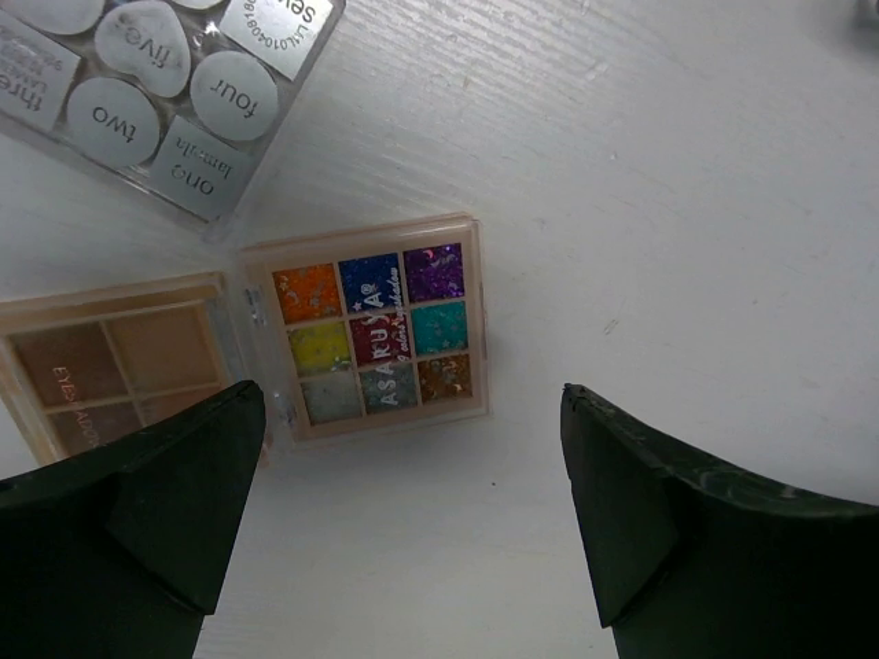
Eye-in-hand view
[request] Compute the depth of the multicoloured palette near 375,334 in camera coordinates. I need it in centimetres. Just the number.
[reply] 16.8
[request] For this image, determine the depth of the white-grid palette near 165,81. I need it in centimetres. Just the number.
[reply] 12.4
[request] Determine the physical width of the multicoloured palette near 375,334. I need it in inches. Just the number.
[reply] 2.5
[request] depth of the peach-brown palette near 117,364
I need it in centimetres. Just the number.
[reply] 15.8
